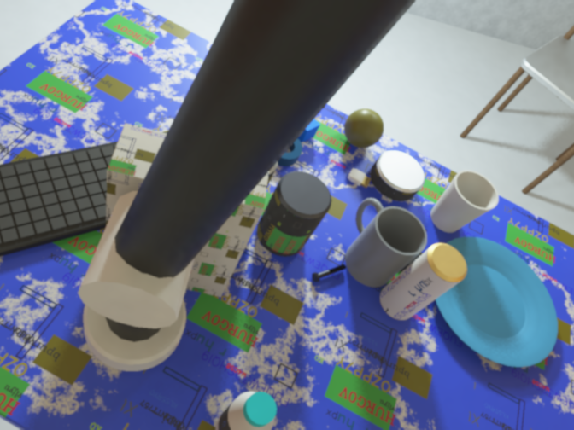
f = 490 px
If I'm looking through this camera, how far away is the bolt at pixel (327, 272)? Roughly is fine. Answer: 28 inches
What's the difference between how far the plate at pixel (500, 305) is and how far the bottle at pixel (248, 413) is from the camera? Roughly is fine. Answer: 12 inches
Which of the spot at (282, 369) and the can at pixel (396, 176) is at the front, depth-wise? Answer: the spot at (282, 369)
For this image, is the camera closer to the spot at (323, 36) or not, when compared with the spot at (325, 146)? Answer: yes
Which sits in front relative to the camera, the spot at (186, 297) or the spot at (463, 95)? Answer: the spot at (186, 297)
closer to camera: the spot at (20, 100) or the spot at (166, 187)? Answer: the spot at (166, 187)
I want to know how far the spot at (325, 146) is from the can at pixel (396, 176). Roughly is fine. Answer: 5 inches
